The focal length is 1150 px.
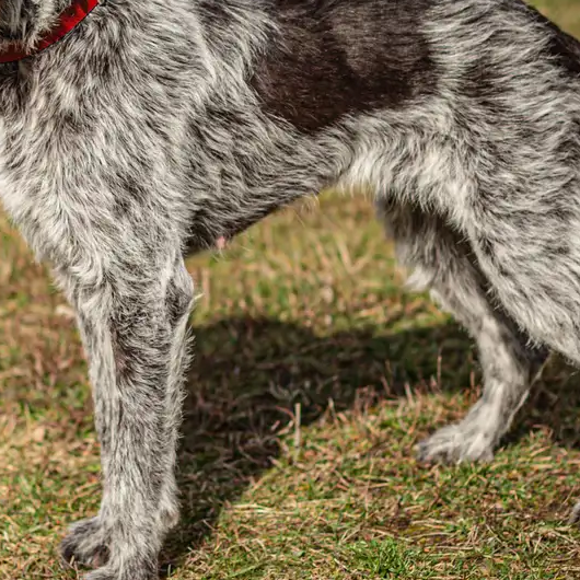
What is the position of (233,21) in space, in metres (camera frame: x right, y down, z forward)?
(-0.21, -1.00, 4.22)

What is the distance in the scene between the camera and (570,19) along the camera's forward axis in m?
10.7

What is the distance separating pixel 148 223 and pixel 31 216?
415 millimetres

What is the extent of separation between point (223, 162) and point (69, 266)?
26.9 inches

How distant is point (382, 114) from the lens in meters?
4.25

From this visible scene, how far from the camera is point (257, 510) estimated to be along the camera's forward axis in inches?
178

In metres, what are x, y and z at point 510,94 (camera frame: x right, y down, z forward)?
(0.83, -0.73, 4.29)

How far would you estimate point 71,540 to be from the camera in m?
4.27

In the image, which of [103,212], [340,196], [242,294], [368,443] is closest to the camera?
[103,212]

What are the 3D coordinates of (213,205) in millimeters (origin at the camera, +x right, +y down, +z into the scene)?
(-281, -313, 4234)

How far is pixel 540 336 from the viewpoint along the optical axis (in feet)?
14.7

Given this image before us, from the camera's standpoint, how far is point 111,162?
3923 mm

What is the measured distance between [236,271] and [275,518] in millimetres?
2160

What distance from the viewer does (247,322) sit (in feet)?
19.3

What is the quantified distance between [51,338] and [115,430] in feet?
5.69

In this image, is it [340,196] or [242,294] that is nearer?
[242,294]

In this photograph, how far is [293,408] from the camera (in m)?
5.28

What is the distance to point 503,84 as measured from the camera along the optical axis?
14.1 ft

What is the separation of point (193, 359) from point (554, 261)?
196cm

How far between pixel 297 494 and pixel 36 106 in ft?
6.03

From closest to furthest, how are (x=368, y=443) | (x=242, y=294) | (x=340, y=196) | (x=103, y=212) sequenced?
(x=103, y=212), (x=368, y=443), (x=242, y=294), (x=340, y=196)

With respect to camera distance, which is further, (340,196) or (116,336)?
(340,196)

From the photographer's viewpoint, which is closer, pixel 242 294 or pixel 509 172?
pixel 509 172
